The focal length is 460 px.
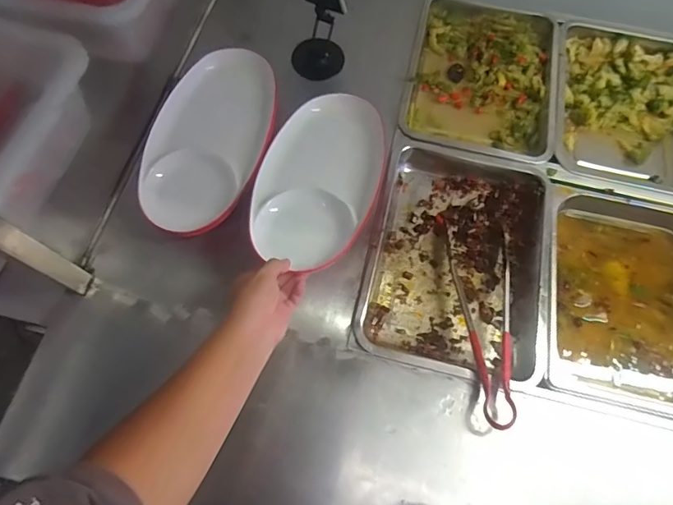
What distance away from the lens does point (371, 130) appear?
2.309ft

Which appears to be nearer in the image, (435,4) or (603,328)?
(603,328)

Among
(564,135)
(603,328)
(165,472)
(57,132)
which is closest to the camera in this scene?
(165,472)

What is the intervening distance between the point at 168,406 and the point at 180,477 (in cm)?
6.0

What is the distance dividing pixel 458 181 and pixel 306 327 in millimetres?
353

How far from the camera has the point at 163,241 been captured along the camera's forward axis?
70.3cm

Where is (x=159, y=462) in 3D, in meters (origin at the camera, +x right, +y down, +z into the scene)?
(-0.153, 0.180, 0.414)

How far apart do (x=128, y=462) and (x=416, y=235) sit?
19.75 inches

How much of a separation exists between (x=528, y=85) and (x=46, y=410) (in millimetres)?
911

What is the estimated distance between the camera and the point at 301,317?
2.145ft

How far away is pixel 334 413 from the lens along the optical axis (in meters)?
0.634

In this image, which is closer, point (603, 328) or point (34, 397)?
point (34, 397)

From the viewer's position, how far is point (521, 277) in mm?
717

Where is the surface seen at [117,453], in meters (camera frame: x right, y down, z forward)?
(-0.182, 0.166, 0.398)

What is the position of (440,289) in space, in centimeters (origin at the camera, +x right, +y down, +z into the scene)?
(16.1, 5.6, 72.2)

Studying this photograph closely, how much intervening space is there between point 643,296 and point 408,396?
1.357 feet

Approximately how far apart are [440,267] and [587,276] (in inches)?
9.19

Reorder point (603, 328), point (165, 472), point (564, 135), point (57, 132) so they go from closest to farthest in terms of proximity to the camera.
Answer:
point (165, 472) → point (57, 132) → point (603, 328) → point (564, 135)

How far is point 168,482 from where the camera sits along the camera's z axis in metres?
0.415

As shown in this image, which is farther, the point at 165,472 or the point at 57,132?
the point at 57,132

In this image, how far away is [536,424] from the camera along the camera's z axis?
0.692 meters

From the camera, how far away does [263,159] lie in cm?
68.4

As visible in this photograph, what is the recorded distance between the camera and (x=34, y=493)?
0.342m
